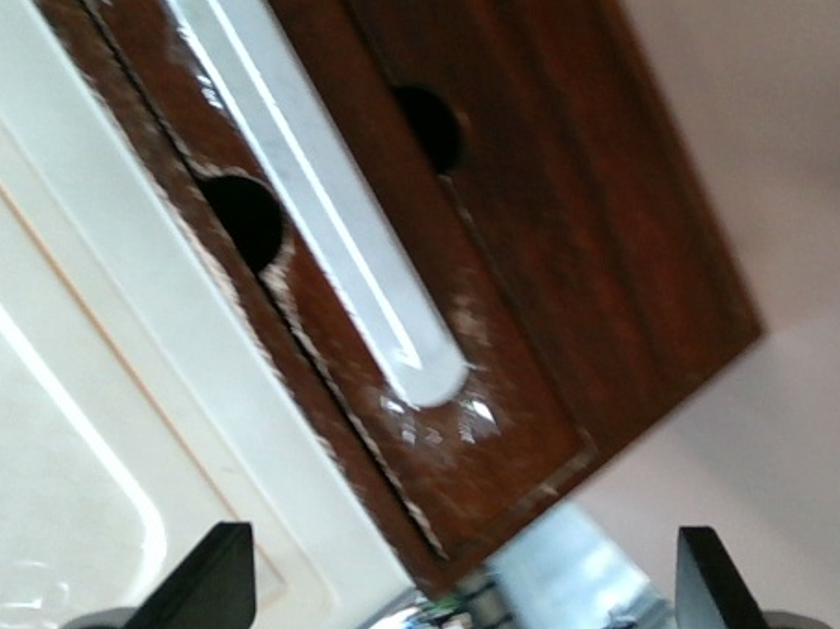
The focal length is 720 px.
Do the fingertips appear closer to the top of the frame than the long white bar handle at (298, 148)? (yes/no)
No
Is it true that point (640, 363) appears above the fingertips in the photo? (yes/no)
Yes
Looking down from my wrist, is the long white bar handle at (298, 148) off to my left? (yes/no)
Yes
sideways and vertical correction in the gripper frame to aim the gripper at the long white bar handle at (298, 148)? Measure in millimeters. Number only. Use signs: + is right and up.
(-62, 79)
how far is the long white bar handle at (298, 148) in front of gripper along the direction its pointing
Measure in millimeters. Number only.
101
